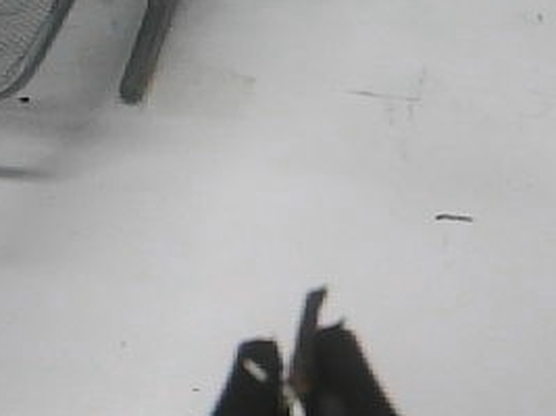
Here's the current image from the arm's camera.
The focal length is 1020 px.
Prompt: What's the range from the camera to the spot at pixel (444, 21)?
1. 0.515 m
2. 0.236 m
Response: 1

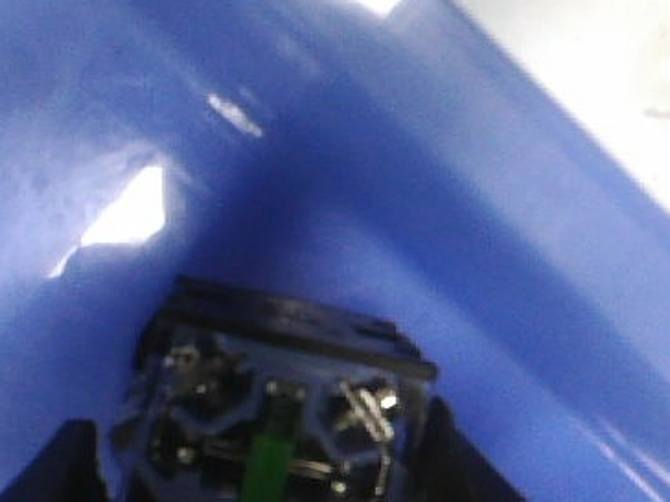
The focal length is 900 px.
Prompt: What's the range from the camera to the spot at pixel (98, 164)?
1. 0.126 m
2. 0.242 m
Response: 1

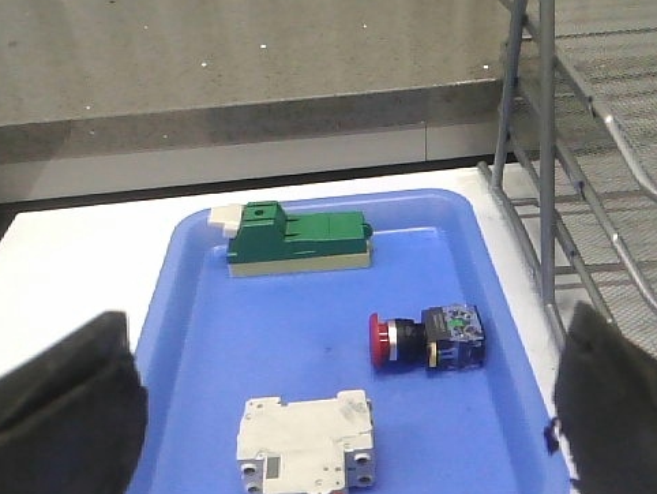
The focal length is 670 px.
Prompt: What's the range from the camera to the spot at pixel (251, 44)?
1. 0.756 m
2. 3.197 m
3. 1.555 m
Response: 1

